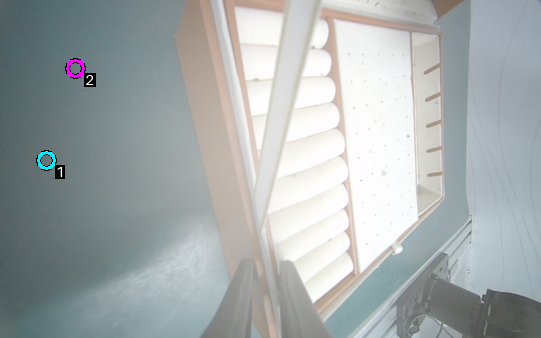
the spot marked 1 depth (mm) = 89
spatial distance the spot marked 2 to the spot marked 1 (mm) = 44
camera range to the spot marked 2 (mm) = 92
